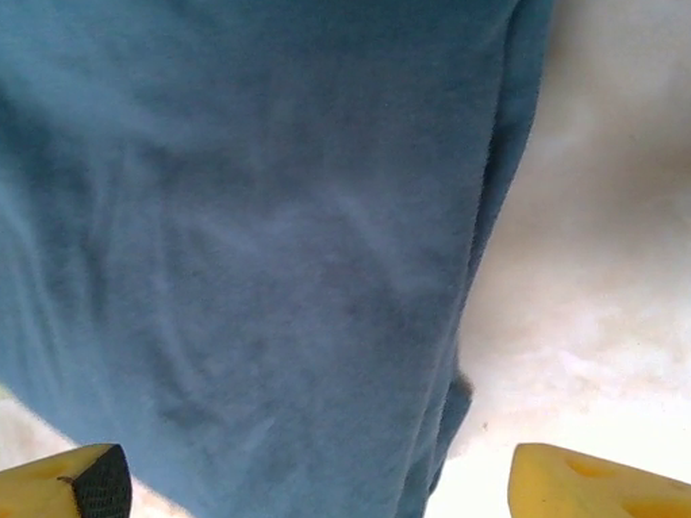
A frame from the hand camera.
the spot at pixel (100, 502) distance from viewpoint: 3.2in.
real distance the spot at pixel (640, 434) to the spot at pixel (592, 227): 2.0in.
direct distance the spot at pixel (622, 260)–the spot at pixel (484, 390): 1.9in.
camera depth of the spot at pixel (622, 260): 4.8in.
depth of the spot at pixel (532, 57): 4.2in.
